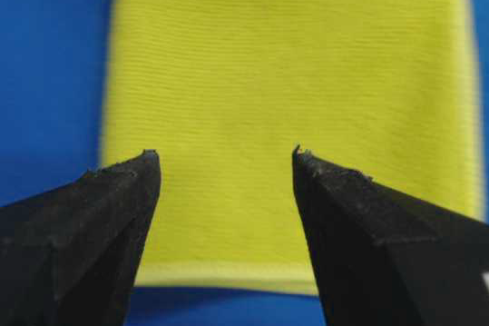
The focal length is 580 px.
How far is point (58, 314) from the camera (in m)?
0.092
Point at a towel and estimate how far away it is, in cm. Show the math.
Location: (296, 67)
Opposite edges: (103, 112), (478, 112)
Size in pixels = 478 − 103 = 375 px
Actual size ≈ 14.5 cm
Distance = focal length × actual size ÷ size in pixels = 580 × 14.5 ÷ 375 = 22.4 cm
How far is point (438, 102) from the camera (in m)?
0.219
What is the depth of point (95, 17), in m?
0.238
